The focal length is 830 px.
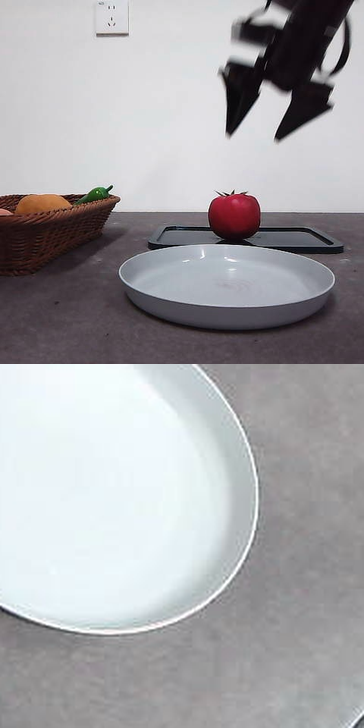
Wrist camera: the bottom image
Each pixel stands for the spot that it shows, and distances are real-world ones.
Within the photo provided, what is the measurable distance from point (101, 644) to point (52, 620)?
28 millimetres

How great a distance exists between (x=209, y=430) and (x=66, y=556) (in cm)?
11.5

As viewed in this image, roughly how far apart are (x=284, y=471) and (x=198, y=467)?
58 millimetres

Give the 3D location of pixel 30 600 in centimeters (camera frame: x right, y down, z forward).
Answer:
(-6.9, 2.5, 37.4)

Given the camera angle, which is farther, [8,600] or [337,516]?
[337,516]

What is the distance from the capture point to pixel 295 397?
0.507 meters

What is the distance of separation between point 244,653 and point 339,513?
0.116m

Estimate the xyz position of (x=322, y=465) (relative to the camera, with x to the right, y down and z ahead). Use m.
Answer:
(0.082, -0.047, 0.491)

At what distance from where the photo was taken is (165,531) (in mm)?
421

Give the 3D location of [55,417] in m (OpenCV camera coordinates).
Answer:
(-0.064, -0.065, 0.424)

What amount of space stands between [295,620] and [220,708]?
6.9 cm

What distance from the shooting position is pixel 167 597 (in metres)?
0.402

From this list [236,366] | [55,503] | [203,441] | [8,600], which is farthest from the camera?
[236,366]

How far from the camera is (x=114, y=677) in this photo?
1.240 ft

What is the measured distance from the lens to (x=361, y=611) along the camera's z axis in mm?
453

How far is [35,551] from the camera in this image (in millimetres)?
387

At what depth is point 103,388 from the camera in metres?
0.445

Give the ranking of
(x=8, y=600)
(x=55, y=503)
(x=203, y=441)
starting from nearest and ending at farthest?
1. (x=8, y=600)
2. (x=55, y=503)
3. (x=203, y=441)

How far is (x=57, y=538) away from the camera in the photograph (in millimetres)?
395

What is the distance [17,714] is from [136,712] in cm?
5.5

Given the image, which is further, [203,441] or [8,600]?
[203,441]

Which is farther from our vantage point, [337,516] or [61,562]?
[337,516]

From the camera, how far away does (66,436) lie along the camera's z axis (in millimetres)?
423
